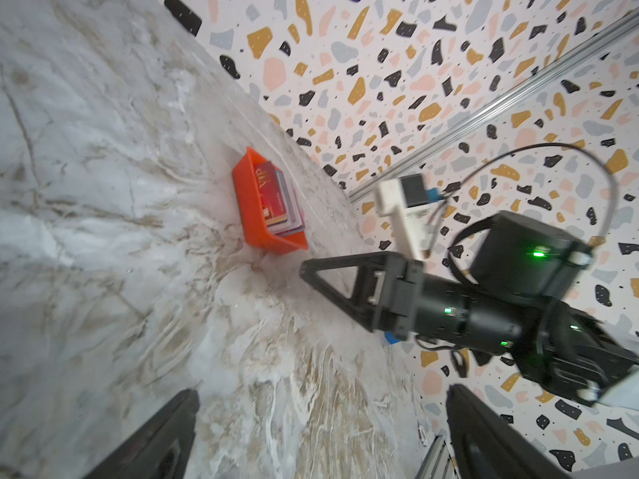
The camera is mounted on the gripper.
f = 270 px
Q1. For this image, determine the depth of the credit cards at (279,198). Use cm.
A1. 36.1 cm

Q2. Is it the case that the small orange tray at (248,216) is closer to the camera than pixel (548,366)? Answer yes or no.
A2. no

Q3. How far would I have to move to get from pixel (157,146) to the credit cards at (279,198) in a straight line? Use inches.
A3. 5.7 in

